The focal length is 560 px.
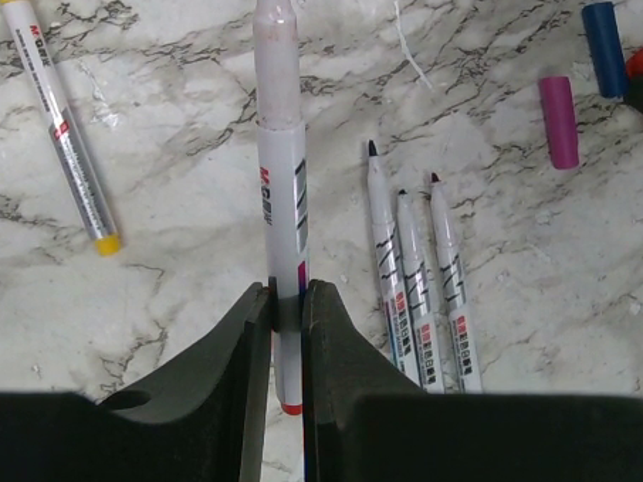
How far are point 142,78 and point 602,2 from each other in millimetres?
202

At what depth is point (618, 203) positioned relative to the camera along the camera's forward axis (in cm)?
26.7

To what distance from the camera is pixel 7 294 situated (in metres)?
0.23

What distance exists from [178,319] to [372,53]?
0.14 metres

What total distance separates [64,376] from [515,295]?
8.22 inches

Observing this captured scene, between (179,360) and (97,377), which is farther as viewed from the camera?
(97,377)

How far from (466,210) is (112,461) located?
9.05 inches

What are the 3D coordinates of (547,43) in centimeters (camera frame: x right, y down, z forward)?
(10.0, -8.8, 24.3)

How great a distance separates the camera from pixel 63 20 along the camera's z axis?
20.8cm

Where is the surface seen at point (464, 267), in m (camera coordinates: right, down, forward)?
(0.067, 0.012, 0.260)

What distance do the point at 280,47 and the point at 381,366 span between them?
0.192 ft

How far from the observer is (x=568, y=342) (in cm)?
27.9

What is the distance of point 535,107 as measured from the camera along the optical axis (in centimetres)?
24.9

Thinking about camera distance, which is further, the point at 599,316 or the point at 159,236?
the point at 599,316

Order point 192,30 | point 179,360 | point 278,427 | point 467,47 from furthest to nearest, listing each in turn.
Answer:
point 278,427 → point 467,47 → point 192,30 → point 179,360

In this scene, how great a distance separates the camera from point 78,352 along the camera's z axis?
238 mm

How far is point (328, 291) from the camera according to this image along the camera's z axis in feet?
0.45

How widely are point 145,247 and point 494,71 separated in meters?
0.17

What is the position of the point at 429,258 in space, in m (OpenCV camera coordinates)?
(0.049, 0.008, 0.256)

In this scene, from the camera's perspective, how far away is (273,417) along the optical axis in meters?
0.26

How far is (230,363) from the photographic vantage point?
9.1cm

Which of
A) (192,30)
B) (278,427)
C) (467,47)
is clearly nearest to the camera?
(192,30)
